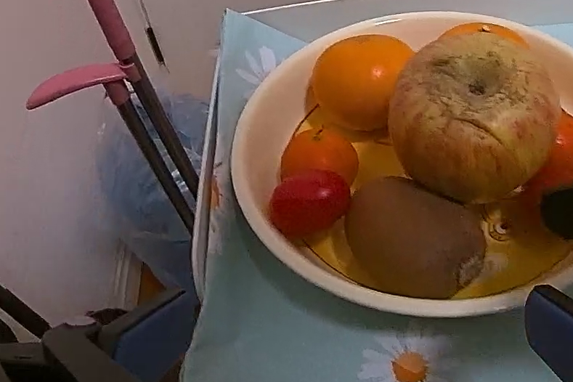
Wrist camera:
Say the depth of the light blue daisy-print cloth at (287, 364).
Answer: 21.7 cm
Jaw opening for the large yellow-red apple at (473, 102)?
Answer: 6.6 cm
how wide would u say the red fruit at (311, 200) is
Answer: 3.5 cm
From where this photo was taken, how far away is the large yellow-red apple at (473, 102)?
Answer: 19.9 cm
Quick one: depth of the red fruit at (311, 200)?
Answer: 22.3 cm
